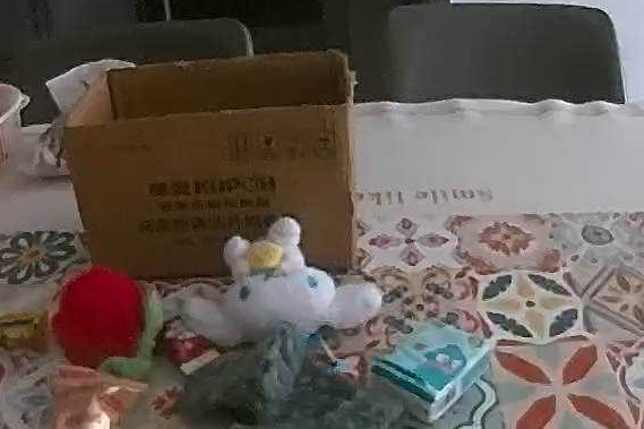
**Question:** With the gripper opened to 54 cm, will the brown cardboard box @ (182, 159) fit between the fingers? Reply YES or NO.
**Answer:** YES

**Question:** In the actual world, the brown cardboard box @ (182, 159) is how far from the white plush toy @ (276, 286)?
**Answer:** 12.9 cm

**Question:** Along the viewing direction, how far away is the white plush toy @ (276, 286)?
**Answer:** 51.0 cm

